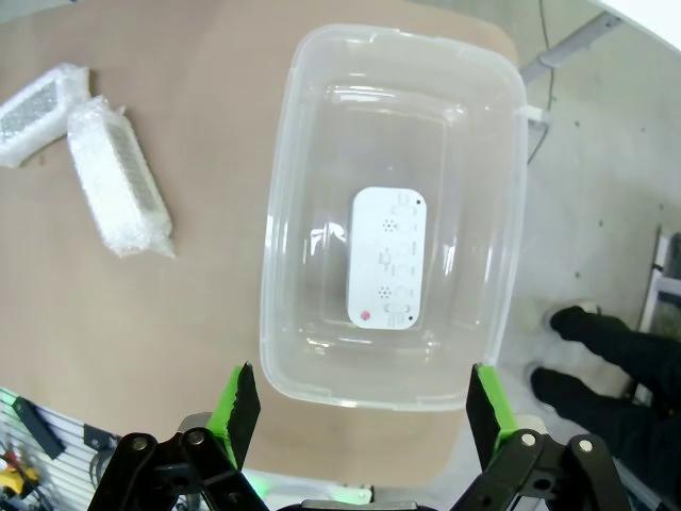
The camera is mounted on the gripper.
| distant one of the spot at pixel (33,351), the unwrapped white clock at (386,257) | the spot at pixel (33,351) |
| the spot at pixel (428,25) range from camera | 38 cm |
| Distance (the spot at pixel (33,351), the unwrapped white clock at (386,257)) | 50 cm |
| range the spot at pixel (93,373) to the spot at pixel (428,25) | 60 cm |
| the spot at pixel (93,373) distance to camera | 42 cm |
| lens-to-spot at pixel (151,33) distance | 38 cm |
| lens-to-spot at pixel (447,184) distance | 40 cm |
